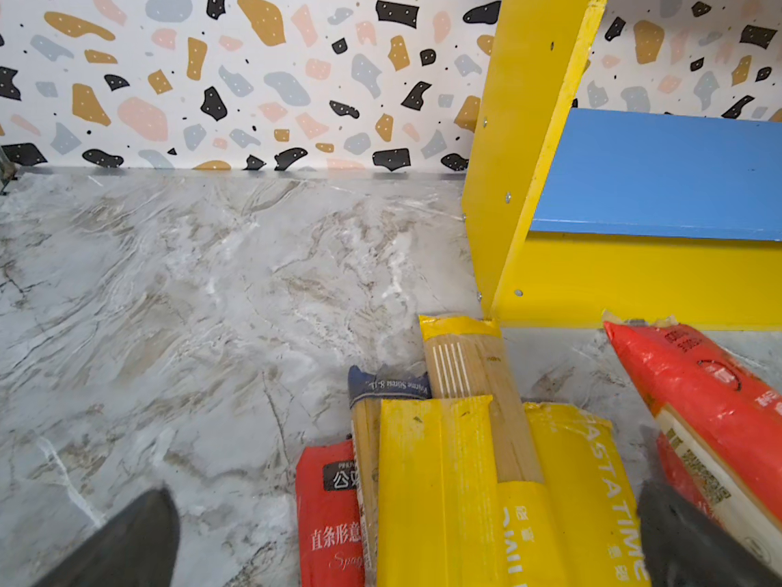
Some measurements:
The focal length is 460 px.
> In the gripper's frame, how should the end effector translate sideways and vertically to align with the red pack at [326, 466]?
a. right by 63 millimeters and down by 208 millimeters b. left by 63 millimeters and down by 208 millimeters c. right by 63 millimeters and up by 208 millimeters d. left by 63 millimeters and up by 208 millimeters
b
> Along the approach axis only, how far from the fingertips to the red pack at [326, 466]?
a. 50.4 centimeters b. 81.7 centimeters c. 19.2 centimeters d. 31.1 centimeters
c
